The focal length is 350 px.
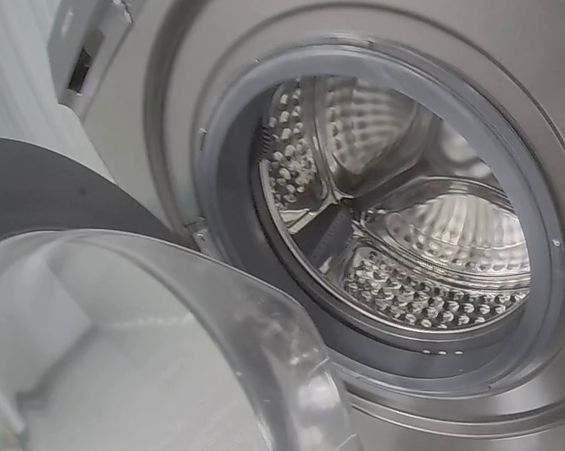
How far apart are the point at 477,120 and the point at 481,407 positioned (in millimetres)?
262

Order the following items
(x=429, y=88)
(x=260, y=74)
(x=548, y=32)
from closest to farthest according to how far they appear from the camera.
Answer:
(x=548, y=32) < (x=429, y=88) < (x=260, y=74)

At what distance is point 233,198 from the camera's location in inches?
14.28

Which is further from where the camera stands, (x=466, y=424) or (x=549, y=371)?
(x=466, y=424)

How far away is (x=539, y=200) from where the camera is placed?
157mm

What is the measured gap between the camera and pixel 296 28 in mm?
213

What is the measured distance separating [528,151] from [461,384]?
206 mm

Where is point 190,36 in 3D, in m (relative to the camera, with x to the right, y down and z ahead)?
(-0.074, -0.139, 0.269)

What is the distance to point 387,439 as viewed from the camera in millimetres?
412

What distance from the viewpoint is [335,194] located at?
65.3cm

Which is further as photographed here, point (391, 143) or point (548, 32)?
point (391, 143)

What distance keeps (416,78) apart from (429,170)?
1.190 feet

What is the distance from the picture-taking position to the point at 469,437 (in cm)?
29.1

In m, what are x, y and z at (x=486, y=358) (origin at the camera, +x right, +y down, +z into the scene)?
(0.164, 0.107, 0.244)

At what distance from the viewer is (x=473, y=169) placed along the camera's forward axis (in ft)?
1.514

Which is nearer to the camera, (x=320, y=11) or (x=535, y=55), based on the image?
(x=535, y=55)

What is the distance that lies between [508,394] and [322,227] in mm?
397

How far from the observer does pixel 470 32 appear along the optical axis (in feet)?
0.489

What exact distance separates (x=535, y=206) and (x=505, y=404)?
0.199 metres

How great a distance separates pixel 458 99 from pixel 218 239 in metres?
0.266

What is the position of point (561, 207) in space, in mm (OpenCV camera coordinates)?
(143, -18, 151)

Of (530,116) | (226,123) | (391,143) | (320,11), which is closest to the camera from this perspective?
(530,116)

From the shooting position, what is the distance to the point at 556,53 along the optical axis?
0.124 metres
